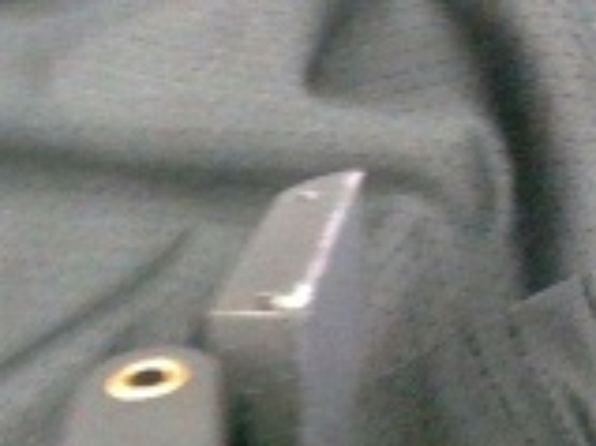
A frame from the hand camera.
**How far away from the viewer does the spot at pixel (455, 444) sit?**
11.5 cm.

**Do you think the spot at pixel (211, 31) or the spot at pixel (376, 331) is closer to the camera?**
The spot at pixel (376, 331).

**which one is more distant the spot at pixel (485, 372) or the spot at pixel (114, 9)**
The spot at pixel (114, 9).

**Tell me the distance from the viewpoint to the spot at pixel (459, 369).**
11.9 cm.

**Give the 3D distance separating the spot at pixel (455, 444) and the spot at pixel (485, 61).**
6.5 cm.

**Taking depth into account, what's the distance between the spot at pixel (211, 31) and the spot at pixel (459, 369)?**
7.7 cm.

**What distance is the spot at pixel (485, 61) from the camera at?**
13.8 cm.

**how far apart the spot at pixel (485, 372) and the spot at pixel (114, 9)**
9.7 cm.

